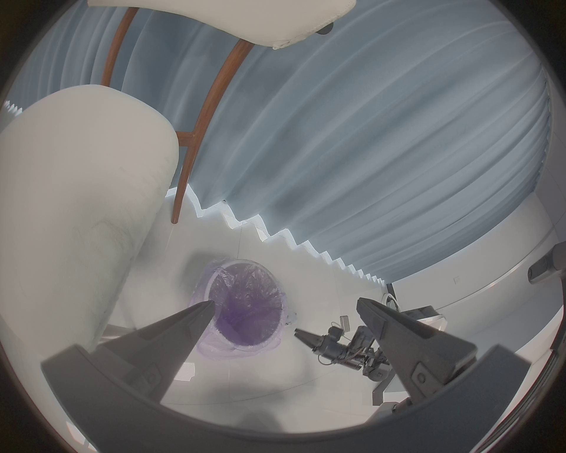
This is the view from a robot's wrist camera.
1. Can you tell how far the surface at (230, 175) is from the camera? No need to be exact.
Around 23 in.
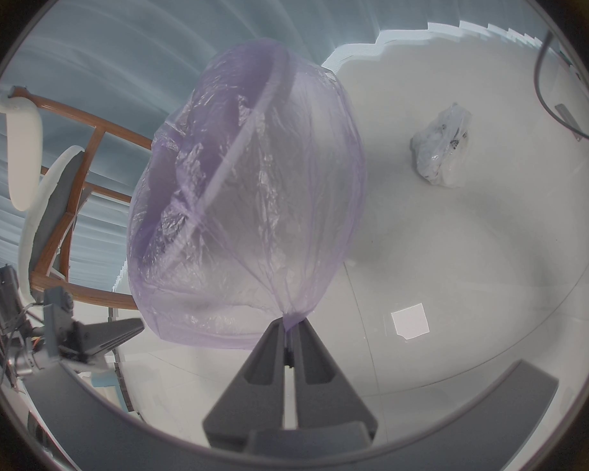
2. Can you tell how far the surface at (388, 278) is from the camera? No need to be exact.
Around 9 in.
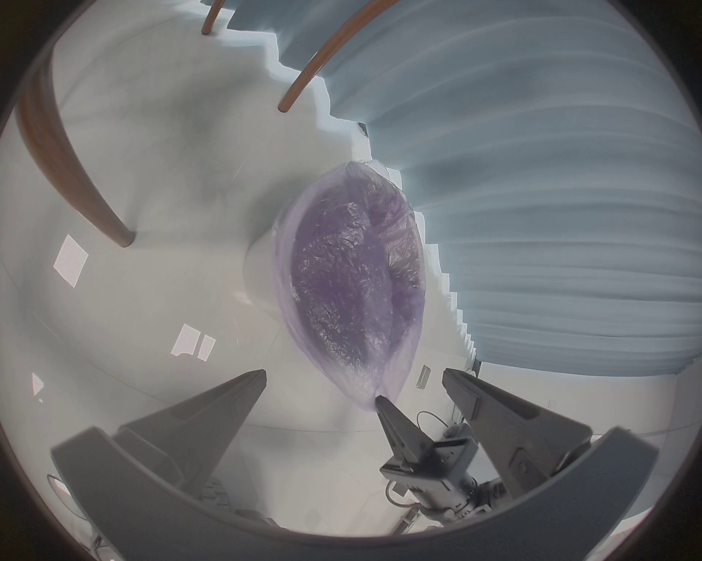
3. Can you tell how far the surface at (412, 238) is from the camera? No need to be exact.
Around 12 in.
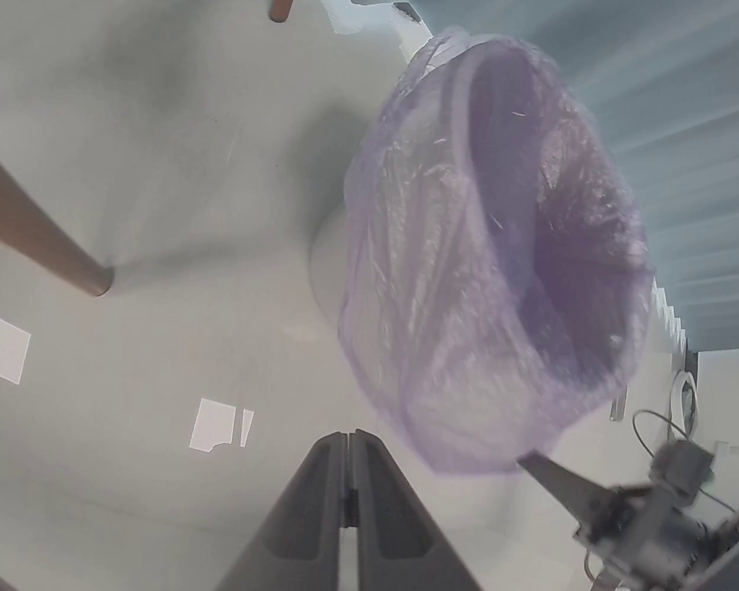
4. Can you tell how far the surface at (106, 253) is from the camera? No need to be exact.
Around 10 in.
